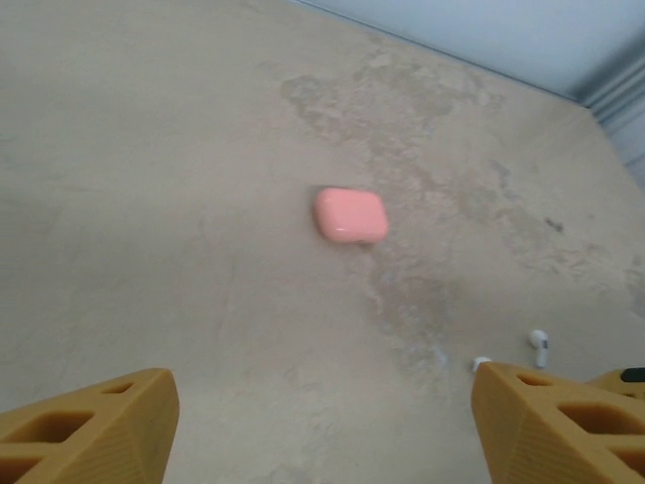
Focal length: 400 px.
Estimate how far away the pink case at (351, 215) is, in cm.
33.1
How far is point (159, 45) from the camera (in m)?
0.323
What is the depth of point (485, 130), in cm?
51.3
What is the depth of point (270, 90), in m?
0.359
